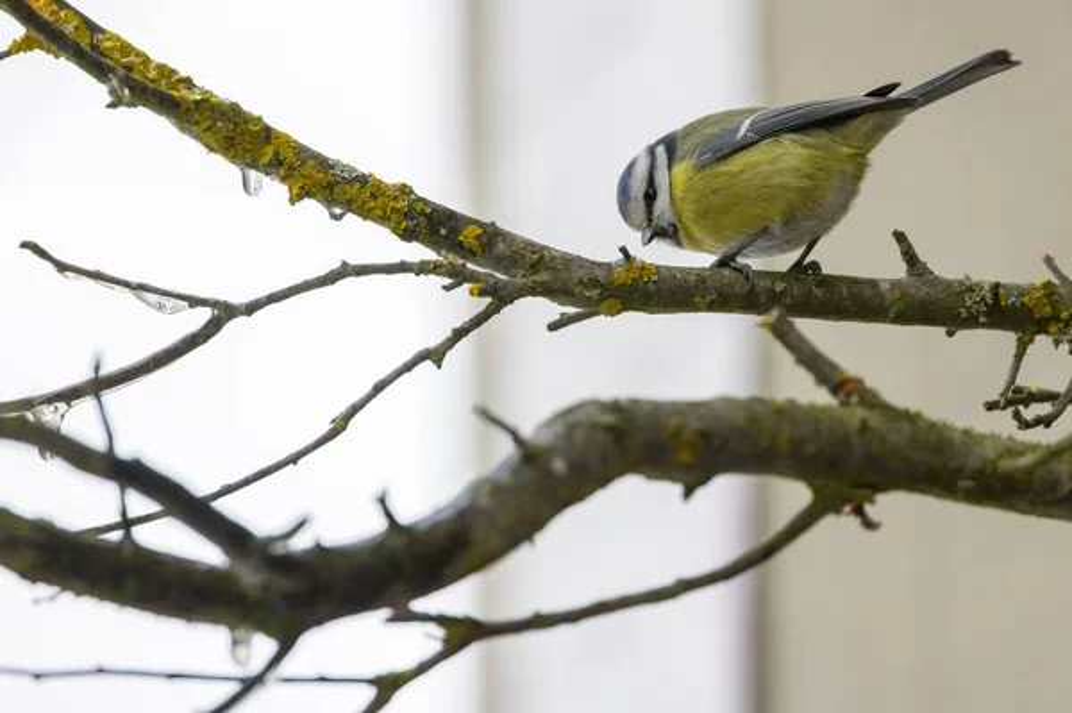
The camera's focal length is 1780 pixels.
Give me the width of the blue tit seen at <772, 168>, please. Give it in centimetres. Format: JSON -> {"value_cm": 5.0}
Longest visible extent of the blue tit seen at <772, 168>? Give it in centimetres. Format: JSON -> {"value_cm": 12.2}
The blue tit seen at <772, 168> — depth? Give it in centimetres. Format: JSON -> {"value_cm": 51.4}
